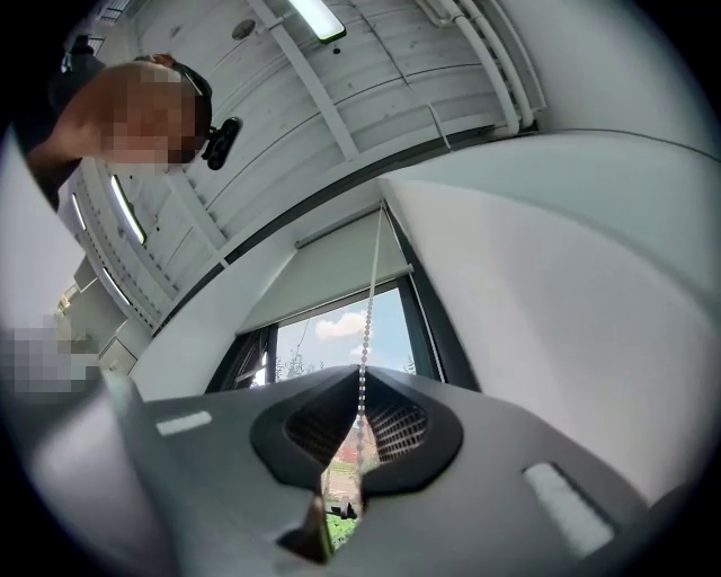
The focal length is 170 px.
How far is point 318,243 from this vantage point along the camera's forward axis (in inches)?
43.35

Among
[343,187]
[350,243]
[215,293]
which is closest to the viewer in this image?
[215,293]

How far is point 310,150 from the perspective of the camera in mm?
1121

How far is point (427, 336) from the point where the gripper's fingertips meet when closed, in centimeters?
24.6

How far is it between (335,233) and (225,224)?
138.9 centimetres

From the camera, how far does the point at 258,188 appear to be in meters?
1.281

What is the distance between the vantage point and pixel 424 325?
0.335 metres

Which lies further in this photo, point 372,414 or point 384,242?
point 384,242

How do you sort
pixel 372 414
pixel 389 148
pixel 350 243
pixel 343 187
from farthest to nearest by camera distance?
1. pixel 343 187
2. pixel 389 148
3. pixel 350 243
4. pixel 372 414

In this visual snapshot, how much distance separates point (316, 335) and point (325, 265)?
12.24 inches

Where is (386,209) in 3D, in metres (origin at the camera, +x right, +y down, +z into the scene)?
(0.136, -0.498, 1.034)

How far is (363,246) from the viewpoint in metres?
0.736

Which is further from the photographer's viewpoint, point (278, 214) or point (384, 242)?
point (278, 214)

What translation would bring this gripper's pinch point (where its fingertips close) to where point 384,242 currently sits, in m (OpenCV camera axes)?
(0.082, -0.226, 0.555)

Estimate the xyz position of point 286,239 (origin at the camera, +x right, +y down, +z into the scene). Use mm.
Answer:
(-590, -349, 1174)

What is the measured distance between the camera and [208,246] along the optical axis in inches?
54.59

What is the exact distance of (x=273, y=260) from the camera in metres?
0.974

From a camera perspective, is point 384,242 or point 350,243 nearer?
point 384,242

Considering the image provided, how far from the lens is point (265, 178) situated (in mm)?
1235

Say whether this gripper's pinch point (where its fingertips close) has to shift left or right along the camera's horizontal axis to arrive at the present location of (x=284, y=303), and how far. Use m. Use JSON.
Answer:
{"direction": "left", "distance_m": 0.320}

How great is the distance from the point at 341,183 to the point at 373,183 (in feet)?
0.858

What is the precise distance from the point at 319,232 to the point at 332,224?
0.398 feet

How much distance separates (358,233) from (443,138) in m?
0.956

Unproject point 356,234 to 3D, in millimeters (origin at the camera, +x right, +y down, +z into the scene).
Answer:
(-50, -277, 891)

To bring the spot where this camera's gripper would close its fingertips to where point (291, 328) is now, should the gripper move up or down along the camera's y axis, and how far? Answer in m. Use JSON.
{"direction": "down", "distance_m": 0.152}

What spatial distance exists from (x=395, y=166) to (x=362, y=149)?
0.988ft

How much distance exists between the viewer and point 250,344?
2.061 ft
